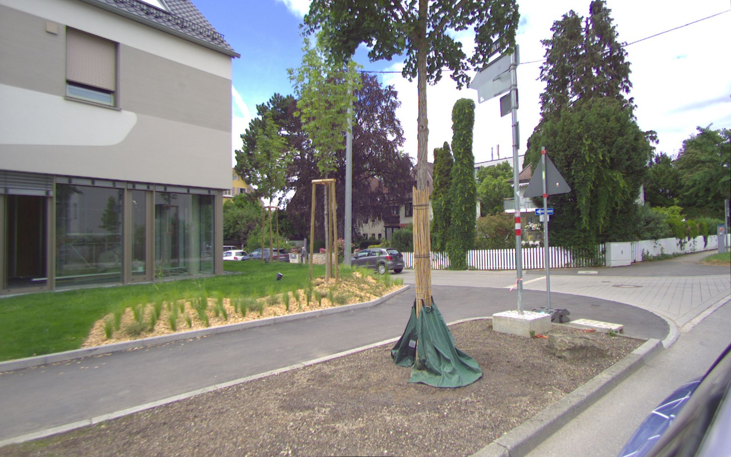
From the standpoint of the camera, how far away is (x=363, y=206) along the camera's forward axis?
3627cm

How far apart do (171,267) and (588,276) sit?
15426 millimetres

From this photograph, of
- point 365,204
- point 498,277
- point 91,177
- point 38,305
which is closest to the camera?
point 38,305

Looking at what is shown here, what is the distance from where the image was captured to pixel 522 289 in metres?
11.5

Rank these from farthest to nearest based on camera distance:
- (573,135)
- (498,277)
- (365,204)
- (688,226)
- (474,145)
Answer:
(365,204)
(688,226)
(474,145)
(573,135)
(498,277)

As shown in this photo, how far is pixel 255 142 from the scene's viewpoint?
16.3 metres

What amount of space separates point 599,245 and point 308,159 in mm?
24400

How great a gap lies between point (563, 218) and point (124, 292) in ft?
60.1

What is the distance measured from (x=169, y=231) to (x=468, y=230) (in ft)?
48.0

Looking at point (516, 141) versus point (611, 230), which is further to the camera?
point (611, 230)

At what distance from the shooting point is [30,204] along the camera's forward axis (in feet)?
41.3

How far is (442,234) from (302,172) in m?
21.8

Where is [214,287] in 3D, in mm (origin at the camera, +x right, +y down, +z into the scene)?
(-3028, 1275, 7862)

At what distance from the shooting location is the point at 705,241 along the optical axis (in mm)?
25650

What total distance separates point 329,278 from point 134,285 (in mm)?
4472

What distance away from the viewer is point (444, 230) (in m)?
21.5

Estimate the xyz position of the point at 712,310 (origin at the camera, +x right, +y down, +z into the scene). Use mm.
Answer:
(6820, 1606, 7327)

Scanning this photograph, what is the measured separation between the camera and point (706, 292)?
9.62m

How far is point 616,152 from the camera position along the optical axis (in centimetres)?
1679

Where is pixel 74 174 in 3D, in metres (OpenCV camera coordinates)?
(-6.98, -1.16, 9.21)

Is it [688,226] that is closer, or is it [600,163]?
[600,163]

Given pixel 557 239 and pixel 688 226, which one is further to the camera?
pixel 688 226

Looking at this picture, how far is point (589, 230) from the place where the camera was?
18281 millimetres
